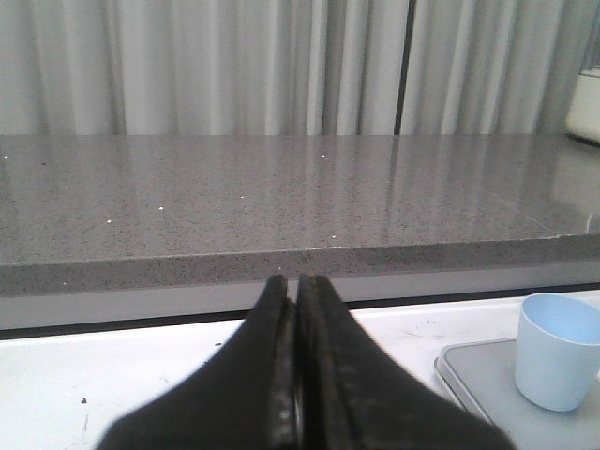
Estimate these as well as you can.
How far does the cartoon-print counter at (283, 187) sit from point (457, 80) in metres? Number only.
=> not in frame
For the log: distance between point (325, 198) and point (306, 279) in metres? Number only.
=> 0.616
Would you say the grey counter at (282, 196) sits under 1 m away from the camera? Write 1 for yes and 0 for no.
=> 1
